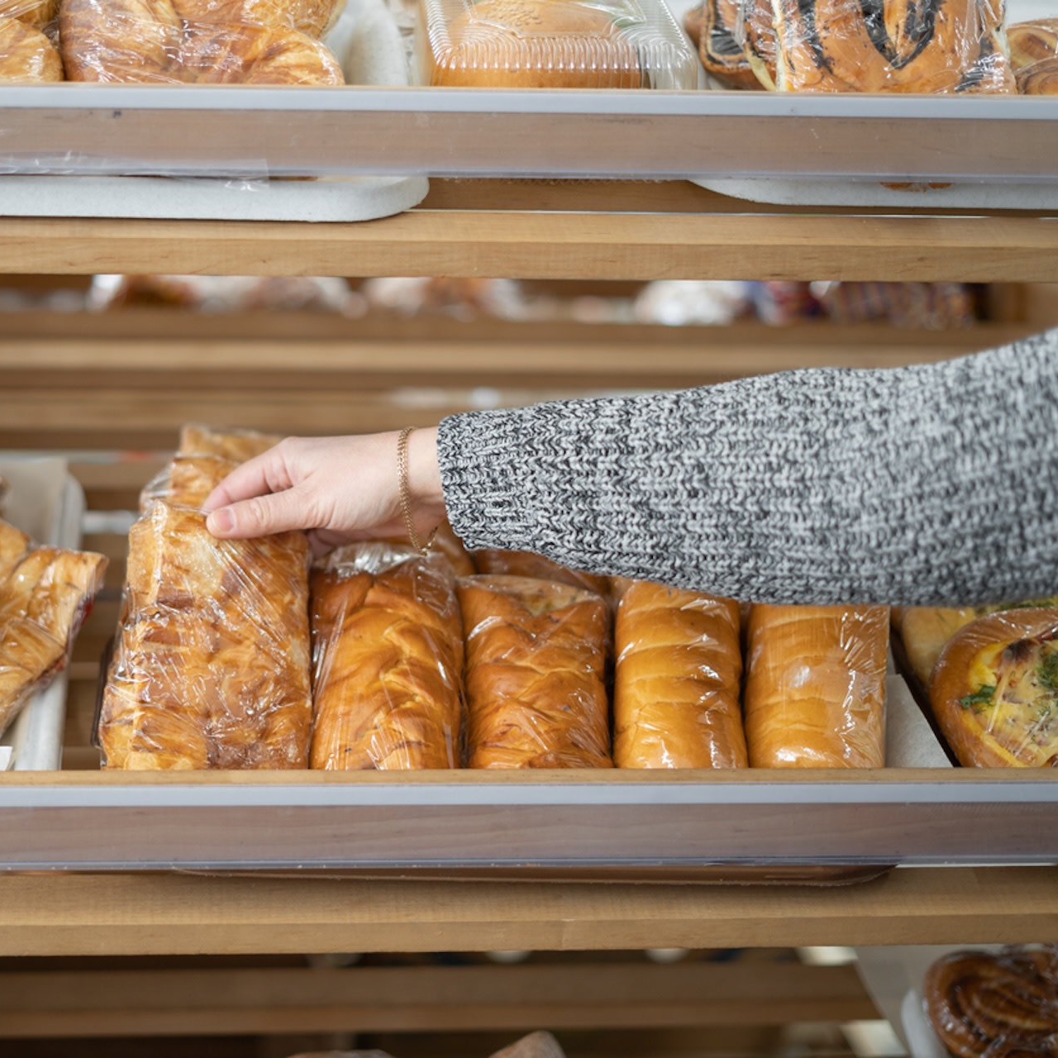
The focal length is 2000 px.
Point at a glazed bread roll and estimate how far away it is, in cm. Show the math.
Location: (386, 660)
Opposite edges: (382, 545), (391, 769)
Size in pixels = sqrt((391 - 382)^2 + (769 - 545)^2) = 224 px
True size ≈ 11.2 cm
Distance = focal length * true size / size in pixels = 2000 * 11.2 / 224 = 100.0 cm
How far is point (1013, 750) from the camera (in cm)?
97.2
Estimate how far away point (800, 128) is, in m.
0.858
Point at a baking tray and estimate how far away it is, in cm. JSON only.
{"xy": [26, 508], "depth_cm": 116.3}
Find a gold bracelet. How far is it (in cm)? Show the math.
Location: (405, 493)
Opposite edges: (399, 433), (421, 554)
Size in pixels = sqrt((421 - 399)^2 + (554 - 433)^2) = 123 px
True size ≈ 6.0 cm
Distance = focal length * true size / size in pixels = 2000 * 6.0 / 123 = 97.6 cm
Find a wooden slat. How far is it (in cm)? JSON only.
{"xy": [308, 1001], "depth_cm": 120.3}
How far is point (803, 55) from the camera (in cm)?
90.2
